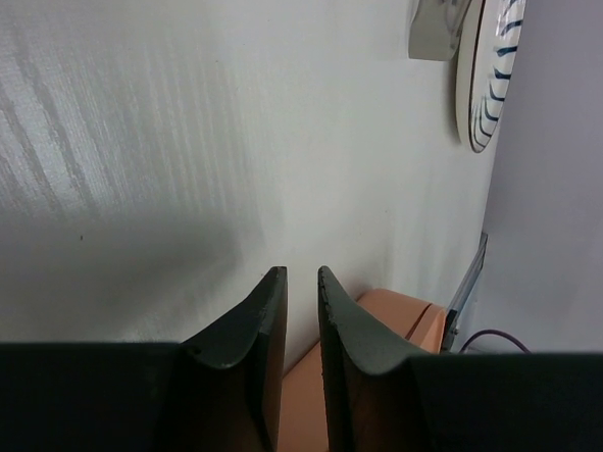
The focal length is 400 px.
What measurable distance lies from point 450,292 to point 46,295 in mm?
559

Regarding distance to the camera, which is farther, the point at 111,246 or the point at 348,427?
the point at 111,246

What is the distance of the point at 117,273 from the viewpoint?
0.359ft

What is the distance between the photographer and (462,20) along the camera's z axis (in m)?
0.24

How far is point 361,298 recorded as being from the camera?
0.26 metres

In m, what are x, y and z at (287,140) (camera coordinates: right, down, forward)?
(-0.006, -0.034, 0.160)

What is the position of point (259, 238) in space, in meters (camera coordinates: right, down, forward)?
(-0.017, 0.005, 0.161)

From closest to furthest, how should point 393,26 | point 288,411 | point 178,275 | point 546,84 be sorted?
1. point 178,275
2. point 288,411
3. point 393,26
4. point 546,84

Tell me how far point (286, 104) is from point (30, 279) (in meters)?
0.10

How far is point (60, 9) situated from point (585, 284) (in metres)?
0.82

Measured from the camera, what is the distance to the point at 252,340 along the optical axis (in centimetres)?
8.1

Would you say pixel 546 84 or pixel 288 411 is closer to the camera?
pixel 288 411

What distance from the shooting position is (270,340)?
0.09 m

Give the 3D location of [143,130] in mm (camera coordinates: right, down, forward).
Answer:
(-42, -26, 105)

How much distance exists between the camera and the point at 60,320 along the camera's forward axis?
0.324 ft

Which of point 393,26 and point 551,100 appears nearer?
point 393,26

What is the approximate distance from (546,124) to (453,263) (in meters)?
0.27

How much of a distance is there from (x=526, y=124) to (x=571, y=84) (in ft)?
0.25

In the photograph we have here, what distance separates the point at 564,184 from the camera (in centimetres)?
62.5

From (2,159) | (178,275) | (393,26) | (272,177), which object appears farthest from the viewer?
(393,26)

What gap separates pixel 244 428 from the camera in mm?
58

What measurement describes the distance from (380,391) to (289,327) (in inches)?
6.49

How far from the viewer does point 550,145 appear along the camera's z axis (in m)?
0.61
